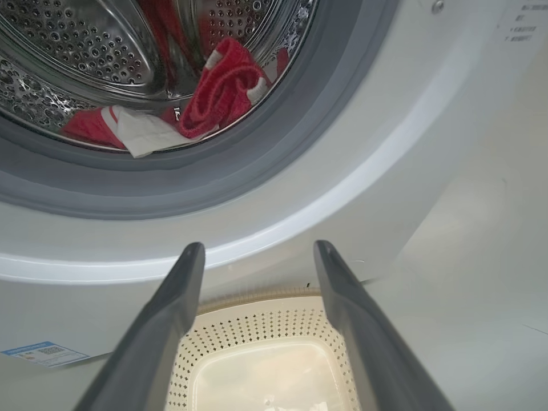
The camera sees the matt rubber gasket at x=163, y=188 at a depth of 8.2 in.
The scene depth at the spot at pixel x=16, y=375 is 14.8 in.
The camera sees the spot at pixel x=436, y=35 at a depth of 6.5 in.
Between the matt rubber gasket at x=163, y=188 and the clothes at x=220, y=94, the distance is 3.7 in.
In the depth comparison of the spot at pixel x=192, y=206 and the spot at pixel x=10, y=367, the closer one is the spot at pixel x=192, y=206.
